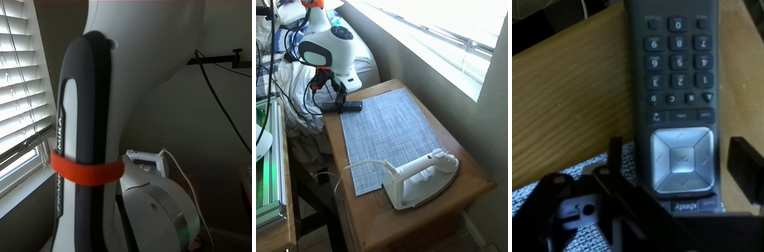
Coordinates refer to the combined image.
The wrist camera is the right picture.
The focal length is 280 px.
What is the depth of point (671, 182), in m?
0.147
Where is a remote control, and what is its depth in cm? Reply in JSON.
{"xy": [679, 104], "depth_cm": 14.7}
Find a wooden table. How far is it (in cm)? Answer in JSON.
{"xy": [532, 118], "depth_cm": 16.5}
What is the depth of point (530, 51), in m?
0.165
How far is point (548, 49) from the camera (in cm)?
16.5
